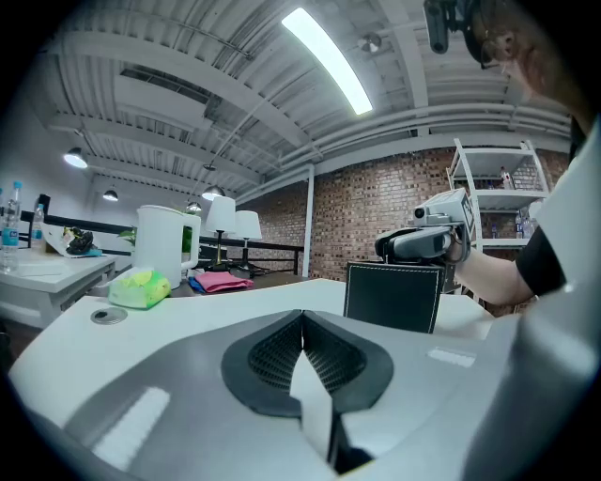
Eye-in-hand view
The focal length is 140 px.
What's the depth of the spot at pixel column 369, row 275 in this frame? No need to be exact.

18 cm

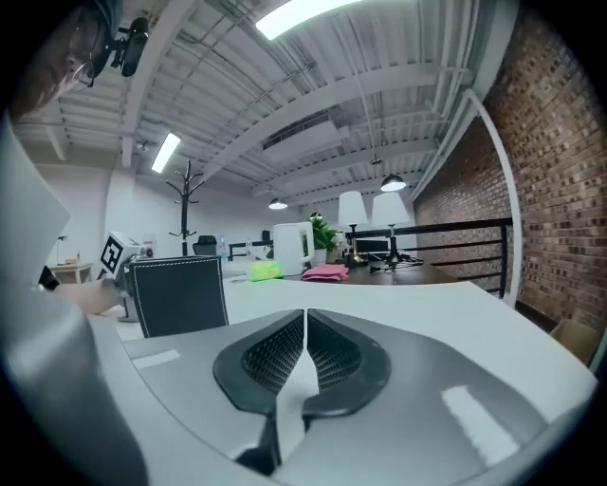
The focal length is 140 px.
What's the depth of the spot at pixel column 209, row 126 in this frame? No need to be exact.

191 cm

